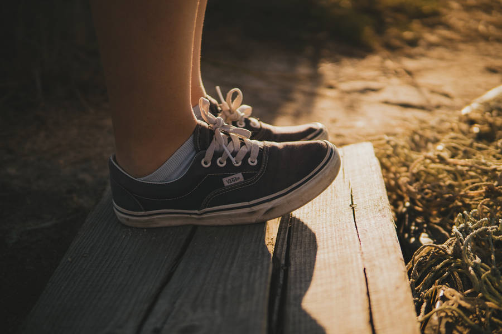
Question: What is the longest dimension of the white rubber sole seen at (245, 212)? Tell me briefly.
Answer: That's around 24.7 cm.

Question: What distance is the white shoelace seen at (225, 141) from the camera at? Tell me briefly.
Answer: About 63.2 cm.

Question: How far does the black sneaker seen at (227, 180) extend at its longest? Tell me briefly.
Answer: I'd say 25.6 cm.

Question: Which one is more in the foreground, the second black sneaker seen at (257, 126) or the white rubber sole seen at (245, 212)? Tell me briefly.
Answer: The white rubber sole is closest.

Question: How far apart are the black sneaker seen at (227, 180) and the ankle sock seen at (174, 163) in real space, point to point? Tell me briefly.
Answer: Around 6.2 cm, point to point.

